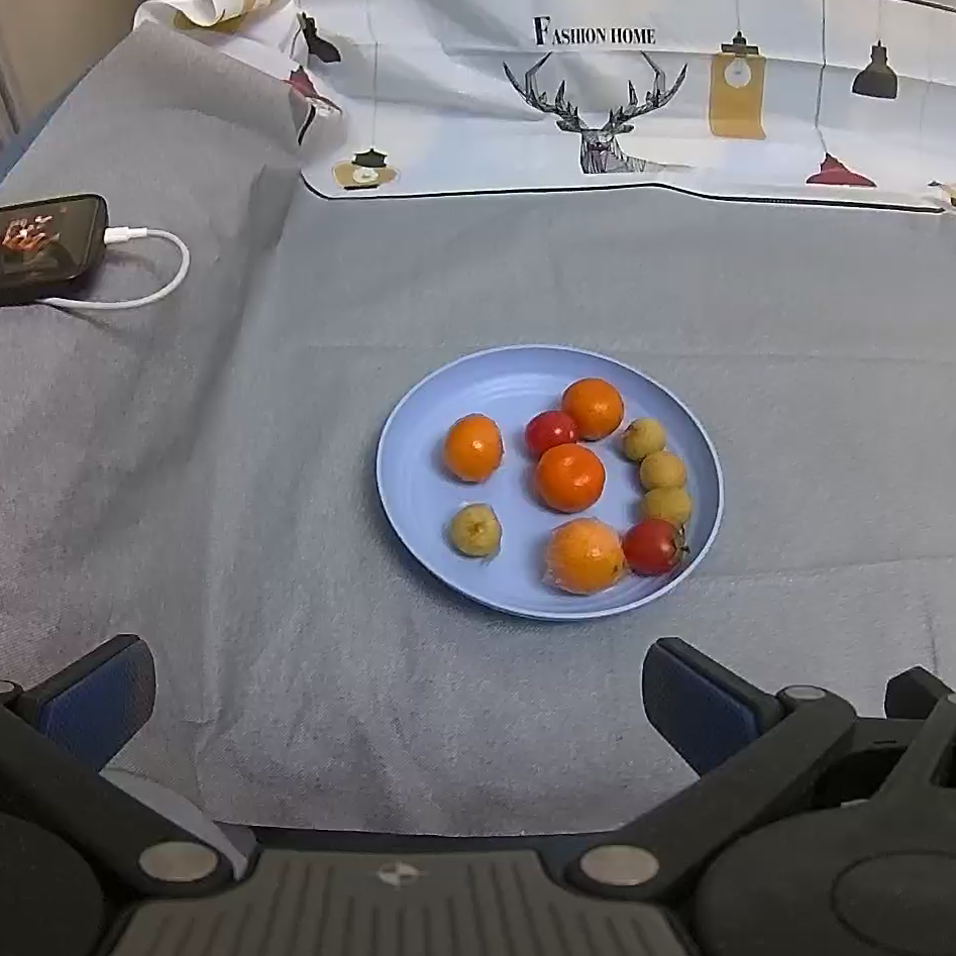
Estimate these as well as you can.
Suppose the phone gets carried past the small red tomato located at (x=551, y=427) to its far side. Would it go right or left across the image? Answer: right
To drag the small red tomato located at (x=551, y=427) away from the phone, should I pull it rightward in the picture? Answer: yes
